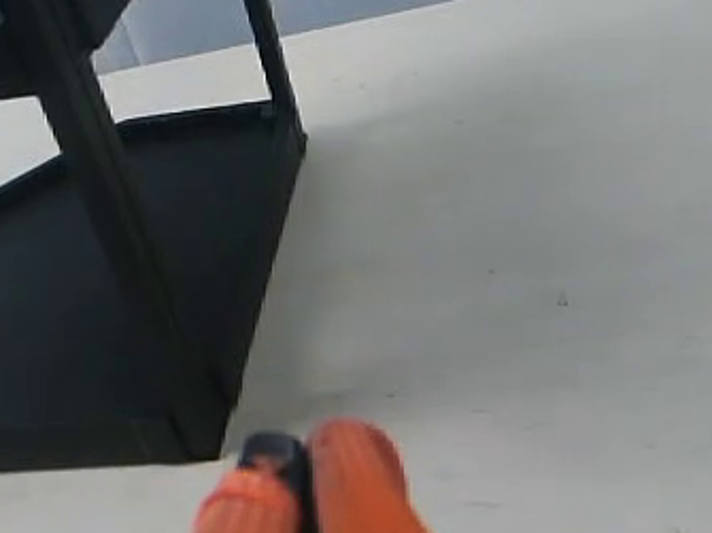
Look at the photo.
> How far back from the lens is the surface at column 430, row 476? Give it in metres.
About 0.361 metres.
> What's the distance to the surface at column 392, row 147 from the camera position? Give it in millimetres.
The camera is 538 millimetres from the surface at column 392, row 147.
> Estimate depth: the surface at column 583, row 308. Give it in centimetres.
Its depth is about 41.0 centimetres.
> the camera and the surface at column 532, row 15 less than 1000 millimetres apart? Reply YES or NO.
YES
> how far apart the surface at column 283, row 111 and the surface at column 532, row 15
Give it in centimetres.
17.7 centimetres
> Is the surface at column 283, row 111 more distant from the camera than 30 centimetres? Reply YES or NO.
YES
